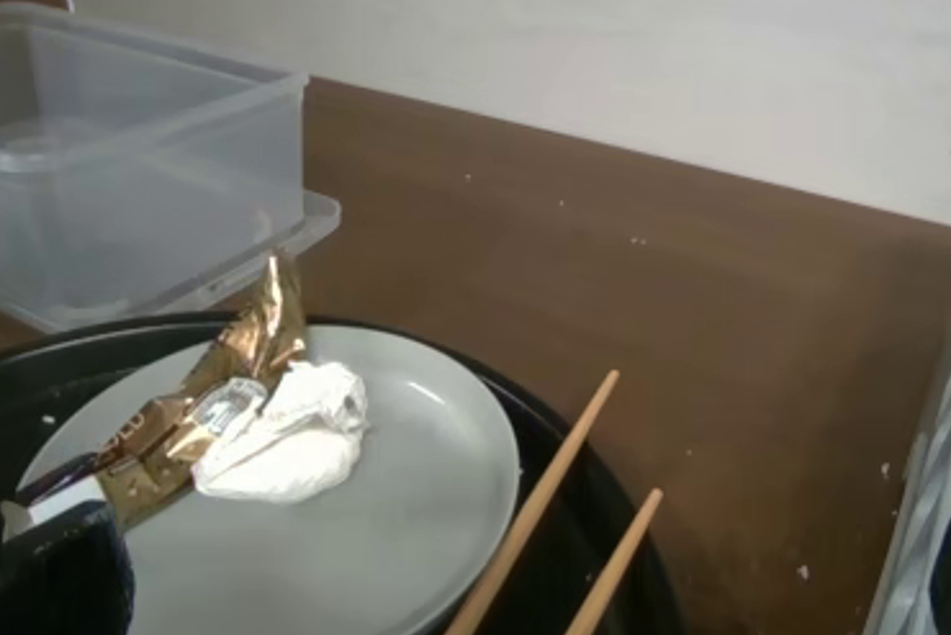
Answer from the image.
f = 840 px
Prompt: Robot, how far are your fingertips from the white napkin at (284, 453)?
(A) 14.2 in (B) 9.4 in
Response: B

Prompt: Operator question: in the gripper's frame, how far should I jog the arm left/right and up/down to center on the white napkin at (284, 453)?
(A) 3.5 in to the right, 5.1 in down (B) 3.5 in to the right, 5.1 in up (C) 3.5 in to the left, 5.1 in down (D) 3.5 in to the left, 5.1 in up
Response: C

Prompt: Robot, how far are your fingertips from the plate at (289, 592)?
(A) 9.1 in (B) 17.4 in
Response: A

